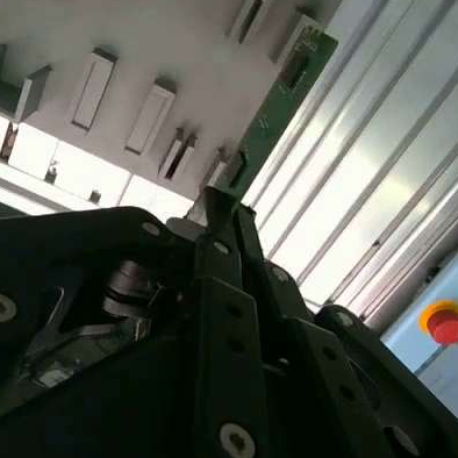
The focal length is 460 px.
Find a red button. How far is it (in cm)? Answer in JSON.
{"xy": [448, 329], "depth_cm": 37.7}
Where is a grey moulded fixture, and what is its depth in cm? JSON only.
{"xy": [14, 102], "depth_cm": 32.1}
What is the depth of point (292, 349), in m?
0.097
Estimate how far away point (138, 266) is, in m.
0.108
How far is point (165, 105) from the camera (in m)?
0.328
